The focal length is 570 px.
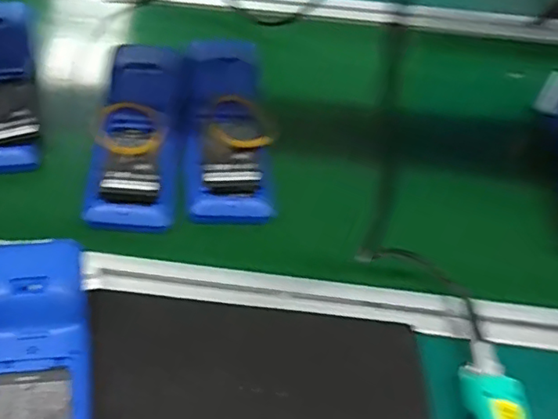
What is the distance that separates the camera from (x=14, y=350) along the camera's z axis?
38.7 cm

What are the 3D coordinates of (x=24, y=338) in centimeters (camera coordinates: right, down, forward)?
(-19.1, 9.7, 39.3)

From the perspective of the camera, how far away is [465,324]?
20.23 inches

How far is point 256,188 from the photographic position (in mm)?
560

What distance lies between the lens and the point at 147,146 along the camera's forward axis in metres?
0.56

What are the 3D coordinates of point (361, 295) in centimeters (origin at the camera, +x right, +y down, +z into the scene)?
(6.6, 7.9, 52.4)

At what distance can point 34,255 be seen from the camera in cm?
41.1

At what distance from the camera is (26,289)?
0.40m

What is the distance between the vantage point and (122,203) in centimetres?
51.5

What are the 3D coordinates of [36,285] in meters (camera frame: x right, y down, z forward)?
(-0.182, 0.056, 0.399)

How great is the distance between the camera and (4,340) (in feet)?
1.28

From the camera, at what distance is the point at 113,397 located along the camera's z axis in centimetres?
45.0
